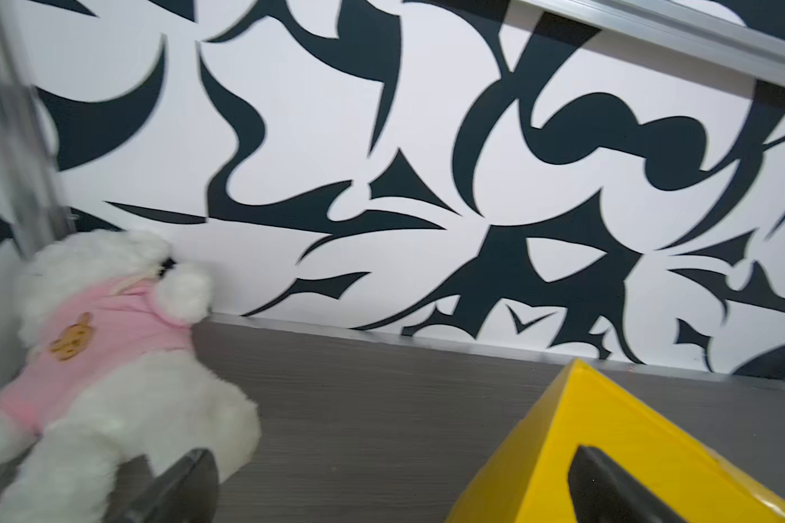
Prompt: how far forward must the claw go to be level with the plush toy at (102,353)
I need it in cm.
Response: 17.3

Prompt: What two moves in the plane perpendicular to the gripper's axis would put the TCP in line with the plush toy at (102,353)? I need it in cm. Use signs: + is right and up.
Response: -22.9, -11.1

